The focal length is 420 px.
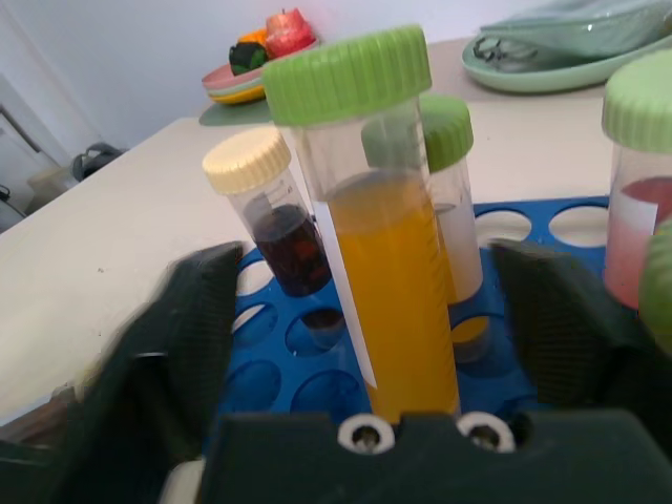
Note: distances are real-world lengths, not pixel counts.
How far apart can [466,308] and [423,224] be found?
76mm

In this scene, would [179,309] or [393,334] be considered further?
[393,334]

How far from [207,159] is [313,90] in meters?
0.103

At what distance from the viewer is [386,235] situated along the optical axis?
0.304ft

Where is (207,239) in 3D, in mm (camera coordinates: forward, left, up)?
(353, 106, 11)

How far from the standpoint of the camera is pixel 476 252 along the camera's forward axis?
15.8 cm

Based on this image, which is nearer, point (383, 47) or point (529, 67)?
point (383, 47)

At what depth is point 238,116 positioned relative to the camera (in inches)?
23.92

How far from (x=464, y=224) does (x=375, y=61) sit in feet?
0.285

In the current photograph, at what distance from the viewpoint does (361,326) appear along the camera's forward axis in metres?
0.107

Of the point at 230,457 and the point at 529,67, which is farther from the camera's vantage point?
the point at 529,67

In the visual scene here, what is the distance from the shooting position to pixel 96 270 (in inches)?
14.93

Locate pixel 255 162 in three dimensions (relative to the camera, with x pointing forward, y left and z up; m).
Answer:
(0.154, 0.028, 0.034)

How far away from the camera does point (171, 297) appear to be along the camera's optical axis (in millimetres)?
73

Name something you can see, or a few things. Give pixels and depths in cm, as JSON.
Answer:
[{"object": "upright green-capped yellow tube", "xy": [377, 236], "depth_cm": 9.3}]

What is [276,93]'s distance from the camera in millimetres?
81

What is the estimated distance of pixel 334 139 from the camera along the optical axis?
83mm

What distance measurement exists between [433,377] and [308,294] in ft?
0.293
